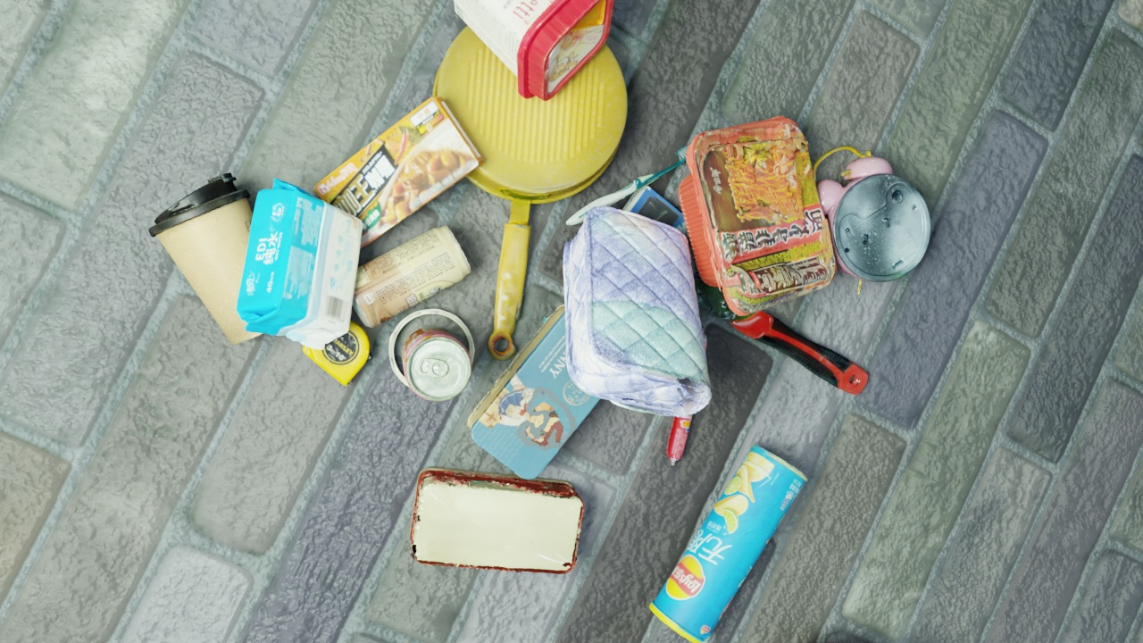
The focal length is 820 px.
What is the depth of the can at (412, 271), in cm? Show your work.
Opposite edges: (354, 307), (463, 250)
Real span across the view ≈ 12.0 cm
Span in pixels = sqrt((463 - 354)^2 + (307 - 250)^2) = 123 px
Depth = focal length * real span / span in pixels = 820 * 12.0 / 123 = 80.0 cm
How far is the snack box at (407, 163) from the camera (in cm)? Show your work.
Opposite edges: (325, 201), (449, 109)
Real span across the view ≈ 14.8 cm
Span in pixels = sqrt((449 - 325)^2 + (201 - 109)^2) = 154 px
Depth = focal length * real span / span in pixels = 820 * 14.8 / 154 = 78.8 cm
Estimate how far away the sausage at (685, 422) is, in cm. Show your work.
Opposite edges: (703, 337), (671, 465)
Real span across the view ≈ 14.4 cm
Span in pixels = sqrt((703 - 671)^2 + (465 - 337)^2) = 132 px
Depth = focal length * real span / span in pixels = 820 * 14.4 / 132 = 89.5 cm
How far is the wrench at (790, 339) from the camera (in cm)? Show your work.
Opposite edges: (697, 289), (865, 386)
Real span across the view ≈ 21.3 cm
Span in pixels = sqrt((865 - 697)^2 + (386 - 289)^2) = 194 px
Depth = focal length * real span / span in pixels = 820 * 21.3 / 194 = 90.0 cm
